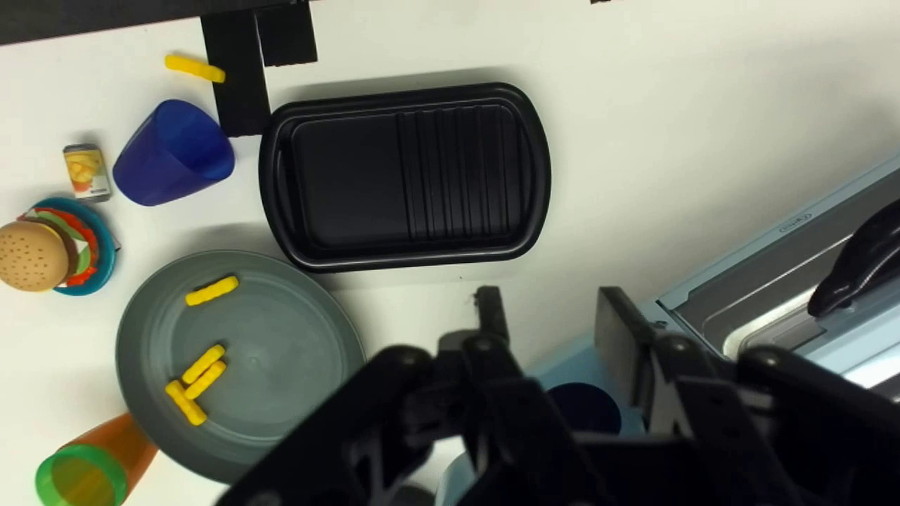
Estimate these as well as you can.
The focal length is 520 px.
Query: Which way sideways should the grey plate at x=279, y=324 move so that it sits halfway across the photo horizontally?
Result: right
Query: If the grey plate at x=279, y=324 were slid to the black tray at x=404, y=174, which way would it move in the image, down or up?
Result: up
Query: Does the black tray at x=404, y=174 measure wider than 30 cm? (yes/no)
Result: no
